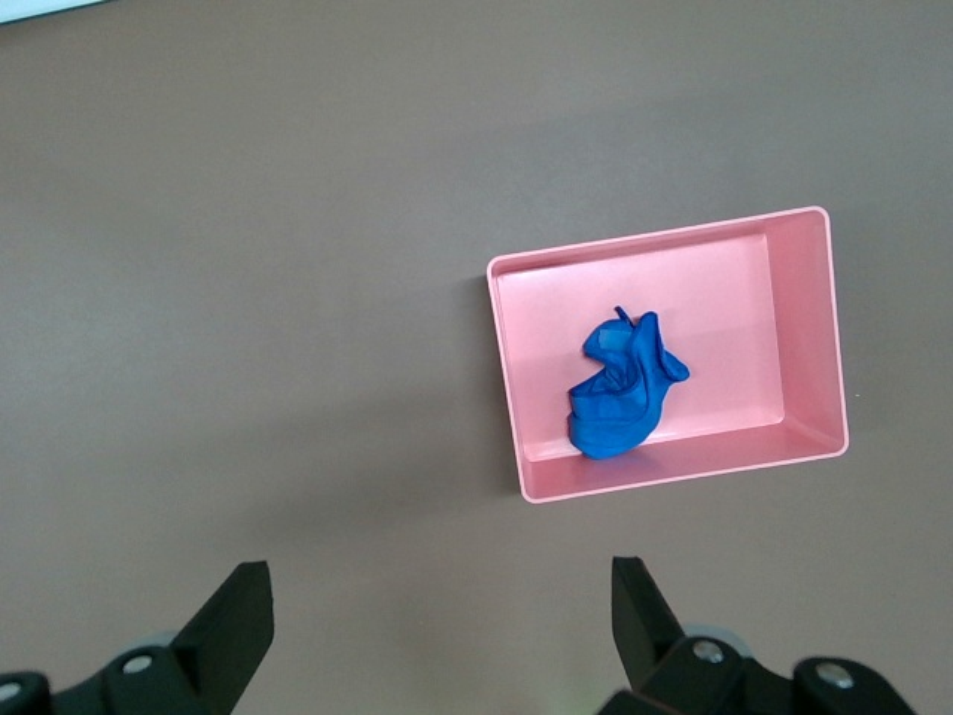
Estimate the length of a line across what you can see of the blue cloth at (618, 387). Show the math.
Actual span ≈ 15.9 cm
Opposite edges: (578, 449), (659, 325)
Apparent span = sqrt((659 - 578)^2 + (449 - 325)^2) = 148 px
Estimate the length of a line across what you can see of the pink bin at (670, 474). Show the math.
Actual span ≈ 33.2 cm
Opposite edges: (505, 381), (839, 329)
Apparent span = sqrt((839 - 505)^2 + (381 - 329)^2) = 338 px
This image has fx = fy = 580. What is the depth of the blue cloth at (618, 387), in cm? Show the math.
Distance = focal length * actual span / apparent span = 580 * 15.9 / 148 = 62.3 cm
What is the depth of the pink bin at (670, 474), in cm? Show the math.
Distance = focal length * actual span / apparent span = 580 * 33.2 / 338 = 57.0 cm
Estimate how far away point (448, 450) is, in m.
0.654
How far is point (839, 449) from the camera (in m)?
0.548
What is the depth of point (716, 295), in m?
0.628
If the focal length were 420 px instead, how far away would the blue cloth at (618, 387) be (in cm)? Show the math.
Distance = focal length * actual span / apparent span = 420 * 15.9 / 148 = 45.1 cm
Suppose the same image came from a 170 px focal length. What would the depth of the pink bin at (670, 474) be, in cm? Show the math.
Distance = focal length * actual span / apparent span = 170 * 33.2 / 338 = 16.7 cm
